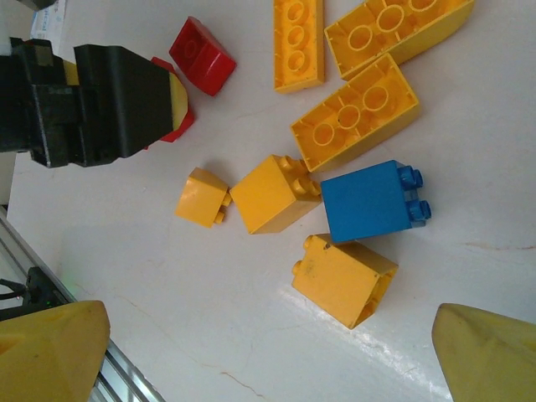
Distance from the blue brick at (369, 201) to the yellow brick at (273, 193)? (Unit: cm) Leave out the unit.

5.5

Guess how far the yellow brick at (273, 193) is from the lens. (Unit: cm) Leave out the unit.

18.5

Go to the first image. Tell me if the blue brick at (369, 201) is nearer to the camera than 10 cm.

Nope.

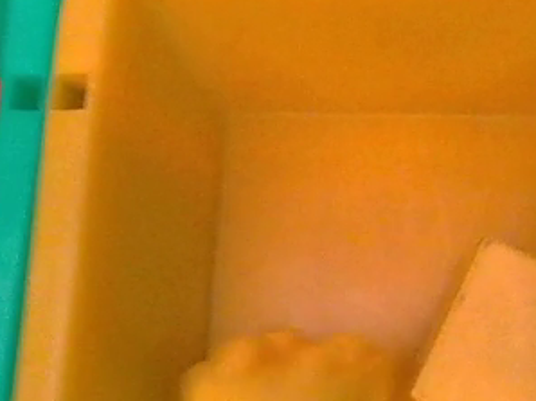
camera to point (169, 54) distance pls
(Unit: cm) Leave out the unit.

16.0

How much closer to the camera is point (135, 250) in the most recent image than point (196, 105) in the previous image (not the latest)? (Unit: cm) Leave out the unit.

12.9

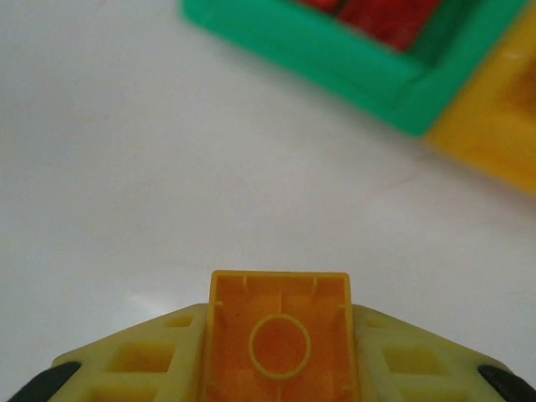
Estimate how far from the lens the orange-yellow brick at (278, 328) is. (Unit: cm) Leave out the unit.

7.6

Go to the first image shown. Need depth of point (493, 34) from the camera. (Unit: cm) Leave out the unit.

15.2

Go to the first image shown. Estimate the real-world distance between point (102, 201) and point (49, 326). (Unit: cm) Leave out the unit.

31.5

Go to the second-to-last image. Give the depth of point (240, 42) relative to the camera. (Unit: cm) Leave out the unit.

15.8

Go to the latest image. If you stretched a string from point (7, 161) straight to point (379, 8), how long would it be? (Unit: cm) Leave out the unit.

22.0

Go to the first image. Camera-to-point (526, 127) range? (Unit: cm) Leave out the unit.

14.4

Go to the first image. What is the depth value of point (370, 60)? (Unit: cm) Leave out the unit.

16.2

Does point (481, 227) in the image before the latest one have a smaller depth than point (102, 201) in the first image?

Yep.

